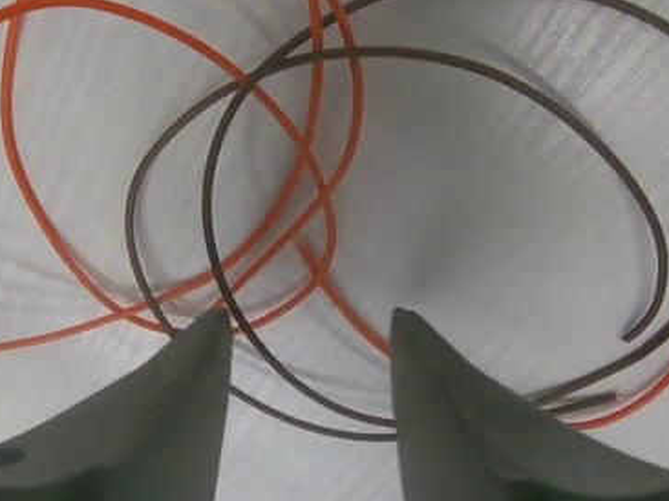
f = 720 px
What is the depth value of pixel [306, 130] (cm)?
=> 14.6 centimetres
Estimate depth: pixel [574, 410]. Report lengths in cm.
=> 16.8 centimetres
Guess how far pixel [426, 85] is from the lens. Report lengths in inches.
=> 5.5 inches
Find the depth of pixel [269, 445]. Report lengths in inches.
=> 7.2 inches
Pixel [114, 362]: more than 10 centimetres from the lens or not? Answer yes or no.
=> yes
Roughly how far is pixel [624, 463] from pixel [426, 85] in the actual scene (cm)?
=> 8.5 centimetres
